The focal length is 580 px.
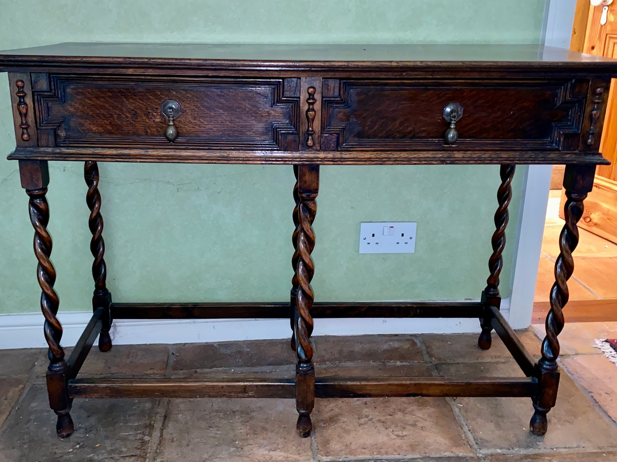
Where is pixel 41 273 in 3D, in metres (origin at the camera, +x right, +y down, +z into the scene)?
(-0.62, 0.10, 1.37)

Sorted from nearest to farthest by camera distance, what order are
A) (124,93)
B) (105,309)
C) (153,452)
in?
(124,93)
(153,452)
(105,309)

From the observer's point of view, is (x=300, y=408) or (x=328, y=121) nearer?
(x=328, y=121)

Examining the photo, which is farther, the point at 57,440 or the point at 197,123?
the point at 57,440

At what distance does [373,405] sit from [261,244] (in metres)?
0.59

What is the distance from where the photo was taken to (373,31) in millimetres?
1651

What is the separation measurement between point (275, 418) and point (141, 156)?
773 mm

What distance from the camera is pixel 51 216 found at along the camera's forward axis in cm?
177

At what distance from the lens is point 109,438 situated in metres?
1.47

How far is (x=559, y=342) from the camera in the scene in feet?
6.40

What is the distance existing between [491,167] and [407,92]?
2.33 ft

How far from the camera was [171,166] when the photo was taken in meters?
1.73

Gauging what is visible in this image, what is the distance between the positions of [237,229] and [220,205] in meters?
0.09

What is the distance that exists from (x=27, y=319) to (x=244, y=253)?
71 cm

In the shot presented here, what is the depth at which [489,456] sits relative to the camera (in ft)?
4.65

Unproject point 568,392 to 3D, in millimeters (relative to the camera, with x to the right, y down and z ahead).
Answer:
(746, 464, 1669)

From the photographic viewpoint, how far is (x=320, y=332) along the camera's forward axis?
6.36ft

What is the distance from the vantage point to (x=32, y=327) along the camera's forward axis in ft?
6.09

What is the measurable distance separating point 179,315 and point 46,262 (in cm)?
51

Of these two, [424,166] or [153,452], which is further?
[424,166]

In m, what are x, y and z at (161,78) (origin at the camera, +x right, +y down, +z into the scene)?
(-0.30, -0.31, 1.18)

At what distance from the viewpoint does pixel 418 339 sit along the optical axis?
1.93 metres

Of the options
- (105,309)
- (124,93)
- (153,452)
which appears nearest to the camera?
(124,93)
